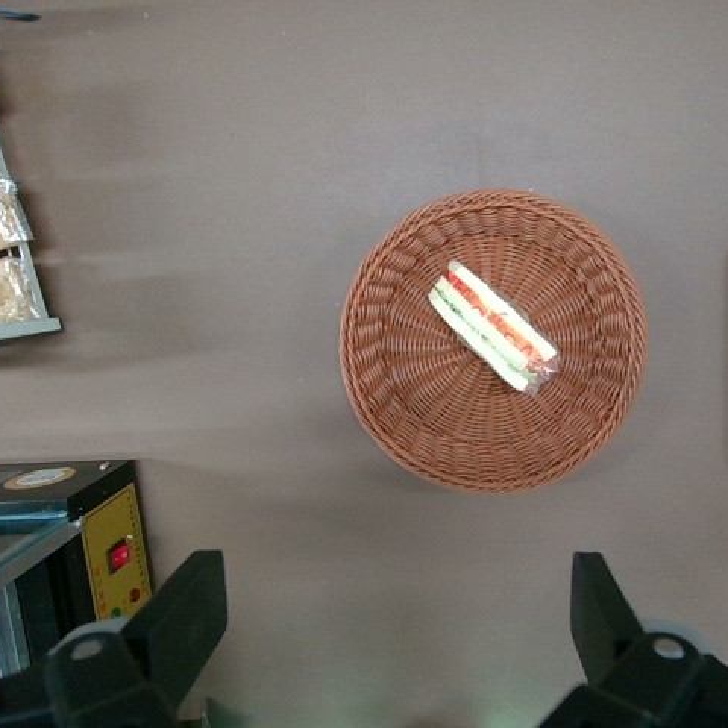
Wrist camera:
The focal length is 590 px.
Distance from the claw tips to the basket at (398, 399) is estimated at 44.9 cm.
To bring the tool in line with the sandwich at (492, 326), nudge it right.
Going by the hand-eye camera, the hand must shift toward the sandwich at (492, 326) up.
The approach depth from the fingertips to the sandwich at (492, 326) is about 36.5 cm.
